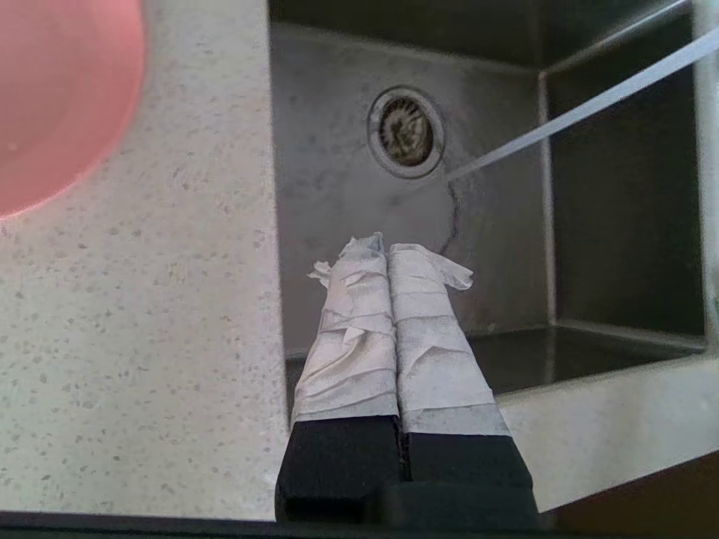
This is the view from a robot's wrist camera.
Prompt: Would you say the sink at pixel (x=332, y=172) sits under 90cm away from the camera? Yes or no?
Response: Yes.

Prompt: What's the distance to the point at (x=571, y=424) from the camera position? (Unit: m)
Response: 0.430m, roughly.

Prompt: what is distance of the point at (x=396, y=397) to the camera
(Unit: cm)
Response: The point at (x=396, y=397) sits about 8.2cm away.

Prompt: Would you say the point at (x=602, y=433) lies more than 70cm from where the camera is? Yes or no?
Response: No.

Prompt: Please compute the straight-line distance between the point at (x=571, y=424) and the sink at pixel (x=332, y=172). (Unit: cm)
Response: Somewhere around 36.1cm.

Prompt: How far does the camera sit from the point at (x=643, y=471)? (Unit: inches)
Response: Somewhere near 18.7in.

